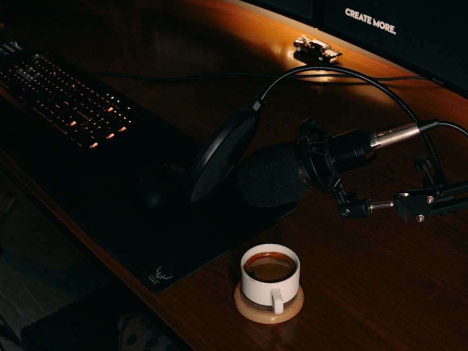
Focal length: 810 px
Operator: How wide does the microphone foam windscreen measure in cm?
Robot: Around 7.8 cm.
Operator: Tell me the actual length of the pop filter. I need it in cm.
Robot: Around 16.7 cm.
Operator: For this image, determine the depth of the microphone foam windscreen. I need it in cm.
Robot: Around 104.6 cm.
